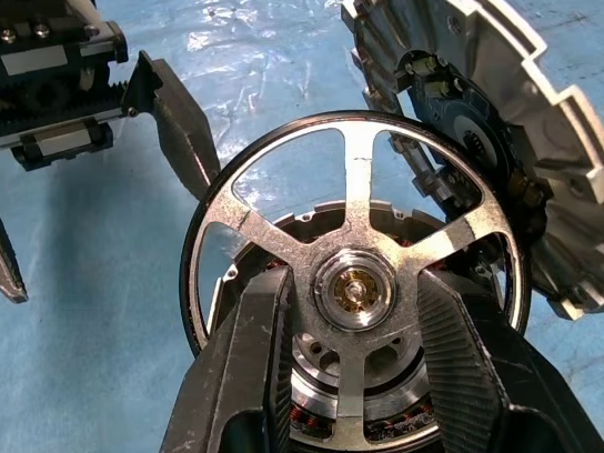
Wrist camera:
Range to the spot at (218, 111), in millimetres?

264 mm

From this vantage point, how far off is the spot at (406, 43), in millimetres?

107 mm

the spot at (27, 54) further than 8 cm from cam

yes

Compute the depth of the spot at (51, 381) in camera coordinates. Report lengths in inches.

6 in

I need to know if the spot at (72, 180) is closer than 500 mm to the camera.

yes

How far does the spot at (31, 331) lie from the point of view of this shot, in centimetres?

17 cm

